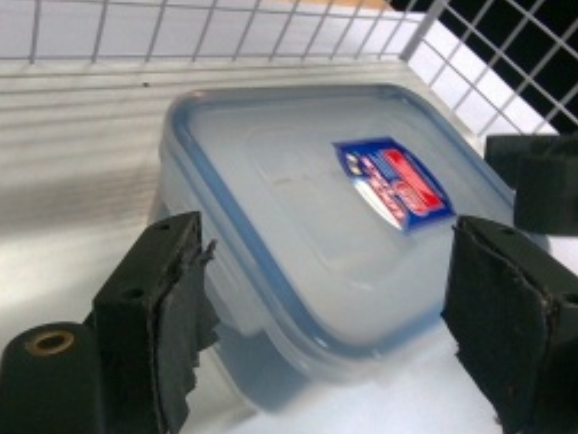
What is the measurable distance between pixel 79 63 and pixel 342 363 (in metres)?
0.178

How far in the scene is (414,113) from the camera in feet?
0.648

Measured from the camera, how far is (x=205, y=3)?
0.303 metres

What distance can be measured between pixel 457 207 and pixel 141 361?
0.417 ft

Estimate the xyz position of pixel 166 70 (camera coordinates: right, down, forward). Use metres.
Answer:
(-0.057, -0.068, 0.234)

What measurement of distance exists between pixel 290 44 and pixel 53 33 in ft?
0.463

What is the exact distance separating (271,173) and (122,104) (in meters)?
0.106

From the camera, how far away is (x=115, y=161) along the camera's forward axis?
0.184 metres

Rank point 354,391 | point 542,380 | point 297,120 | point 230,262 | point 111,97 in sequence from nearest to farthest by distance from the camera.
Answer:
point 542,380
point 230,262
point 297,120
point 354,391
point 111,97

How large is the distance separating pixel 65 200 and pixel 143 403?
0.112 m

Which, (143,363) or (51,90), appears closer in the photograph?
(143,363)

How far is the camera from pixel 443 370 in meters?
0.208

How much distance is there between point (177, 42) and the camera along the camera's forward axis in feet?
0.845

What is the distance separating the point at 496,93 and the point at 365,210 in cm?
35.1

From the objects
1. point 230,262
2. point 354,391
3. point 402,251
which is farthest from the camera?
point 354,391

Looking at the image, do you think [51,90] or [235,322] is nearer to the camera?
[235,322]

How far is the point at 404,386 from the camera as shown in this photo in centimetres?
19.4

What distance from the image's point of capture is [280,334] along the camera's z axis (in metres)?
0.101

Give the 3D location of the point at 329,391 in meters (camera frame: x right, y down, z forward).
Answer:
(0.014, 0.063, 0.177)

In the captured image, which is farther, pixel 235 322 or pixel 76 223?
pixel 76 223

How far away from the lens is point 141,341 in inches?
2.68

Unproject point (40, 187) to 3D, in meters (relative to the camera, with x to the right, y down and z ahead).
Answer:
(-0.082, -0.010, 0.163)

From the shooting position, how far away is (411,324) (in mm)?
116
